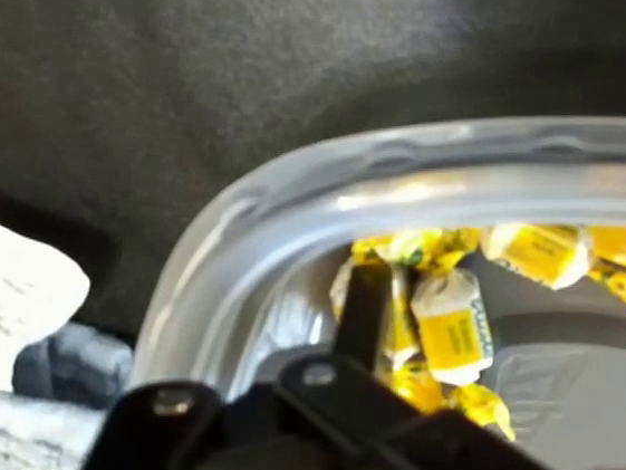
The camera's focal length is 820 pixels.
Between the surface at (x=463, y=386) and the surface at (x=225, y=159), the distance is 7 centimeters.
In camera coordinates, the surface at (x=463, y=386) has a depth of 18 centimeters.
Looking at the surface at (x=106, y=390) and the surface at (x=258, y=27), the camera sits closer to the surface at (x=258, y=27).
